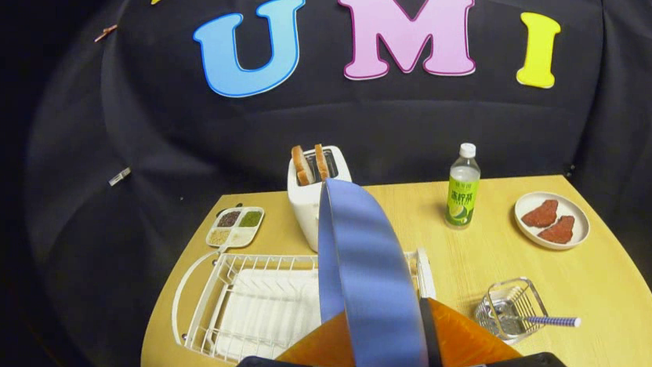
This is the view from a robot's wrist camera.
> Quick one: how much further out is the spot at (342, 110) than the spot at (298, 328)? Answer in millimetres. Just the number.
274
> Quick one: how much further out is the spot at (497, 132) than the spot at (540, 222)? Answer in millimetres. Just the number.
200
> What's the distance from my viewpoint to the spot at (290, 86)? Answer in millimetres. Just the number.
607
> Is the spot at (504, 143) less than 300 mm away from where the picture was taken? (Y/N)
N
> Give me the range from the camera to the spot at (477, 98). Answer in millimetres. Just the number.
565
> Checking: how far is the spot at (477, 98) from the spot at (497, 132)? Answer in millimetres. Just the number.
145
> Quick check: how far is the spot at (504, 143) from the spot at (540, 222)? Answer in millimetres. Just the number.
333
